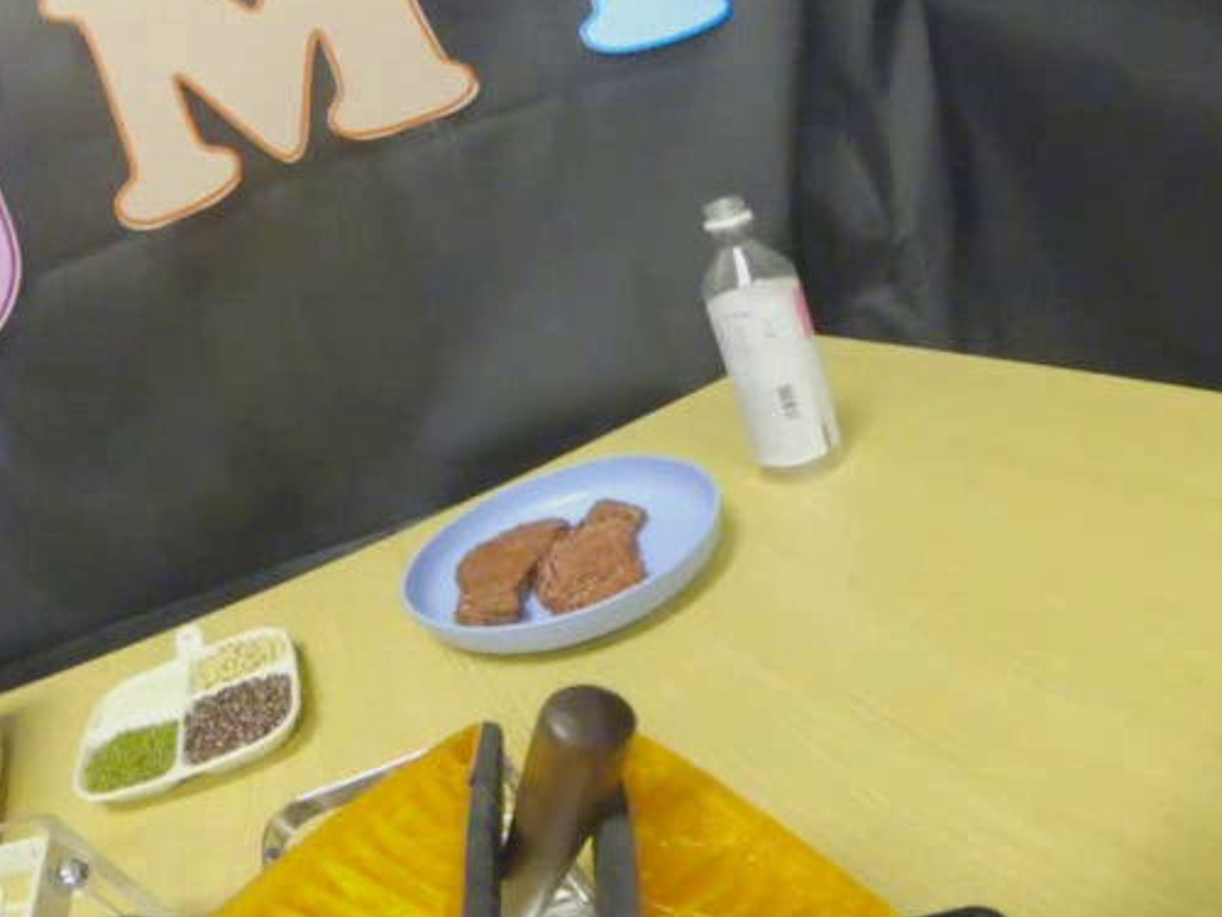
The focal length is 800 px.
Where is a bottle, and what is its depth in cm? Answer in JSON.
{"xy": [749, 289], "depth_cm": 47.7}
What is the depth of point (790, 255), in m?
0.82
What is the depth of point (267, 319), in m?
0.72
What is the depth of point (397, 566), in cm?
60.3
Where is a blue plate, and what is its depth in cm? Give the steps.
Location: (663, 485)
Edge pixels: (409, 609), (720, 506)
Span in the image = √((720 - 409)² + (609 - 506)²) = 328 px
Actual span ≈ 20.6 cm
Distance from the camera = focal length × actual span / span in the image = 800 × 20.6 / 328 = 50.2 cm
